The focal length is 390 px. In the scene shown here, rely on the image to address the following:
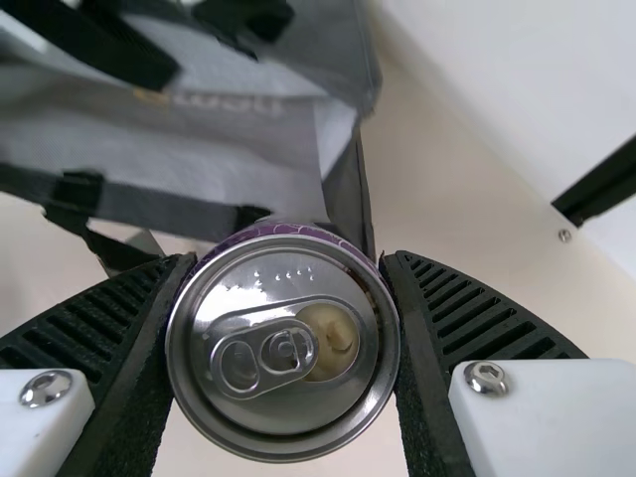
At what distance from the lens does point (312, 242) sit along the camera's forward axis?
0.094m

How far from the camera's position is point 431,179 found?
17.71 inches

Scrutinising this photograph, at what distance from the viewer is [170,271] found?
0.105m

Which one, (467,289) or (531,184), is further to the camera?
(531,184)

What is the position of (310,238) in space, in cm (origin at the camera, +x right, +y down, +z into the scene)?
(-0.2, 0.0, 9.4)

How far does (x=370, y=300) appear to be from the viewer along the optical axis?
0.312 ft

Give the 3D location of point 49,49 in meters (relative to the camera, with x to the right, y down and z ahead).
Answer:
(-0.141, -0.099, 0.202)

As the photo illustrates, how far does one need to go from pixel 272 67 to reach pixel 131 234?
26.5 centimetres

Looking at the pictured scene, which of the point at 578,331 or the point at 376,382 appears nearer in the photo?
the point at 376,382

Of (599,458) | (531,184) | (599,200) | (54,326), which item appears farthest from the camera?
(531,184)

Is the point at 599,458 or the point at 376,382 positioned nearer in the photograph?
the point at 599,458

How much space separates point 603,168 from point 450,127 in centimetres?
17.0

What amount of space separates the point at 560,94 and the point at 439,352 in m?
0.372

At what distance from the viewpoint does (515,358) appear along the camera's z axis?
7.3 cm

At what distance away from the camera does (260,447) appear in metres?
0.091

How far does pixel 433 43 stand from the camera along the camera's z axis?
43.8 cm

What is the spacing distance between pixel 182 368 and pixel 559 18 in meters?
0.380

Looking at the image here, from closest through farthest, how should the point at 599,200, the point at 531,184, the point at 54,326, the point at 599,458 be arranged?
the point at 599,458 < the point at 54,326 < the point at 599,200 < the point at 531,184

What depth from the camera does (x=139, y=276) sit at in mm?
101

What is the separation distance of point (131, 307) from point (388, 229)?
0.358 meters

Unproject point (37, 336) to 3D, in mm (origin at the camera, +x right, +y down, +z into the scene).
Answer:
(-57, 20, 78)

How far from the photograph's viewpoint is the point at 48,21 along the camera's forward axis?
19.3 centimetres

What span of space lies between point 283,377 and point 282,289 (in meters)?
0.020
